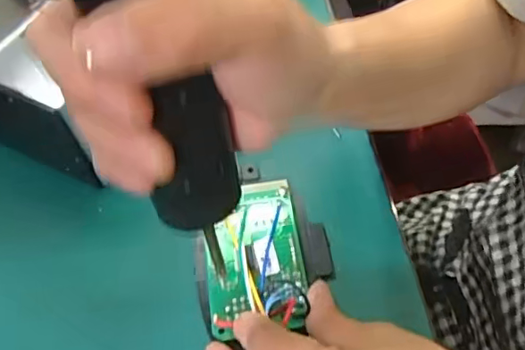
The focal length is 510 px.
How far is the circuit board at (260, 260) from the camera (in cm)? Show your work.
Edges: (277, 180), (277, 321)
Real size ≈ 7.3 cm
Size in the image = 321 − 180 = 141 px
Distance = focal length × real size / size in the image = 510 × 7.3 / 141 = 26.4 cm
